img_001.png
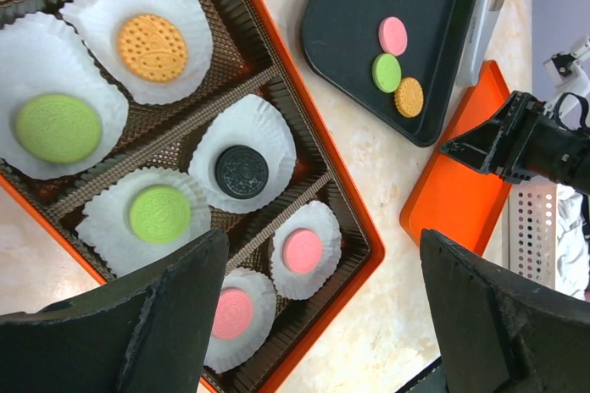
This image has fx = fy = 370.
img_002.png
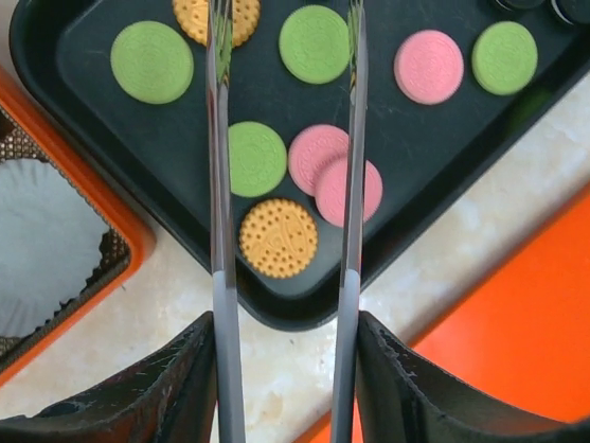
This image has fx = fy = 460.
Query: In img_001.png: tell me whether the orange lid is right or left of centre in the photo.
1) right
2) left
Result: 1)
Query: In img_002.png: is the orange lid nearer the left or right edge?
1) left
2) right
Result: 2)
